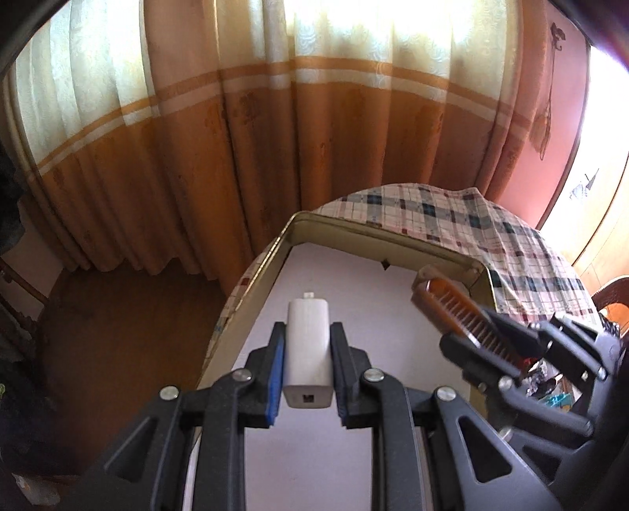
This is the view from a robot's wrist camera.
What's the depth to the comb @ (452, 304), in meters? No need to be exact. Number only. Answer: 0.12
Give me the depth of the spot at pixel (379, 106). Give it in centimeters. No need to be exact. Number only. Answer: 43
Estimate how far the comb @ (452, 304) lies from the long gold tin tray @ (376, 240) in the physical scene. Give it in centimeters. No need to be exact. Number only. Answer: 11
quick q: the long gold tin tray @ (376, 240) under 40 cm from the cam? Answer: yes
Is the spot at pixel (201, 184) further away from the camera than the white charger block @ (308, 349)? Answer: yes
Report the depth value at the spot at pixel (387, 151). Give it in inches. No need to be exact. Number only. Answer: 21
